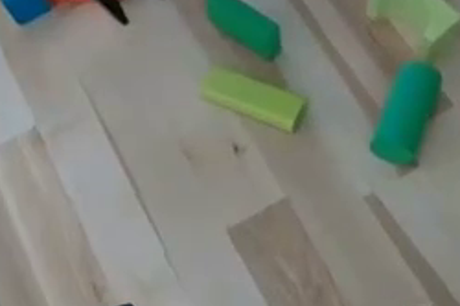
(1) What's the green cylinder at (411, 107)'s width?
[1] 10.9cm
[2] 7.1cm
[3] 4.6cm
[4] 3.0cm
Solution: 4
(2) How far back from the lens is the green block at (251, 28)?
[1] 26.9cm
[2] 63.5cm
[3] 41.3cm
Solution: 3
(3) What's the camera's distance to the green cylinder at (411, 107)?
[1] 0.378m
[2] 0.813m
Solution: 1
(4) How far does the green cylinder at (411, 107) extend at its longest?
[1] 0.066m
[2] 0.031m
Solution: 1
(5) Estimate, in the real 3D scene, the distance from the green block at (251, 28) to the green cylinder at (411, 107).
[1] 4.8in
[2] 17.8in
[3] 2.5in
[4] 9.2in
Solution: 1
